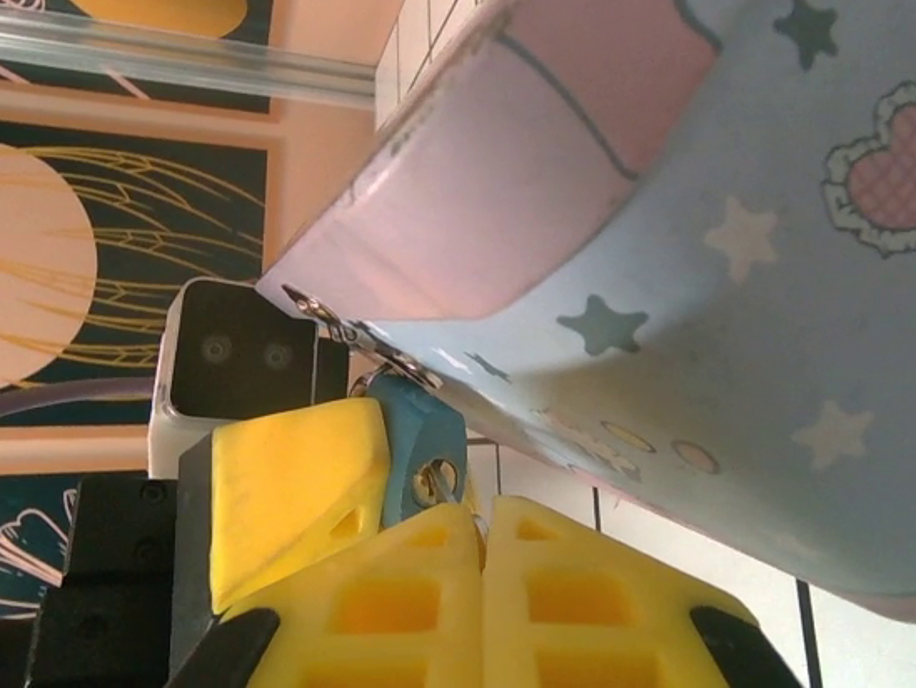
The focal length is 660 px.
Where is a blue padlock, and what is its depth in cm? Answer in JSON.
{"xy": [424, 428], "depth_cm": 10.9}
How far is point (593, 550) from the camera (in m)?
0.074
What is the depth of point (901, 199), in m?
0.071
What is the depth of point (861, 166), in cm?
7.0
